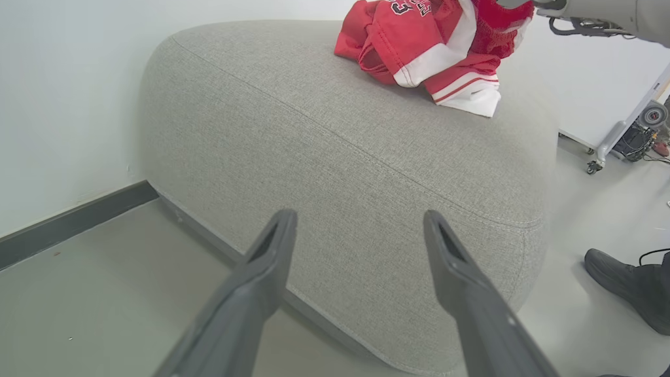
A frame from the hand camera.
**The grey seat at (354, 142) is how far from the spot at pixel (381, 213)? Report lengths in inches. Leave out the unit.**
3.1

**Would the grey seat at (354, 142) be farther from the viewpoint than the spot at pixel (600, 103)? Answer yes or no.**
No

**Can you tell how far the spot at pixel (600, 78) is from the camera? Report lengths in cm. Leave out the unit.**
129.5

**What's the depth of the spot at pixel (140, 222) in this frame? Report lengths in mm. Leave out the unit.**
592

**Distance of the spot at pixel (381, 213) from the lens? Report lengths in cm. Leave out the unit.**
31.4

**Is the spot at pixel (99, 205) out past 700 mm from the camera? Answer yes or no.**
No

